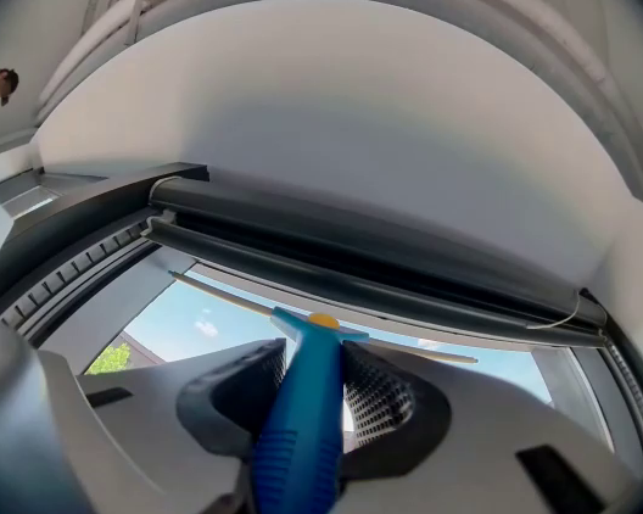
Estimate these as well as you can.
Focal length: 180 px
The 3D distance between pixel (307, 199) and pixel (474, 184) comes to 223 mm.
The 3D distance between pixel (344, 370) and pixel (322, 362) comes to 11 mm.
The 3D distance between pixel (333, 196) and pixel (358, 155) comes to 61 mm.
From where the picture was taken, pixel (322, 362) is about 75 mm away.
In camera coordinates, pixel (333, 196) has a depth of 232 mm.
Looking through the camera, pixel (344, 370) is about 76 mm away.
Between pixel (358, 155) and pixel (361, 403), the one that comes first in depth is pixel (361, 403).
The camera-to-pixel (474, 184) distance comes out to 187 mm.
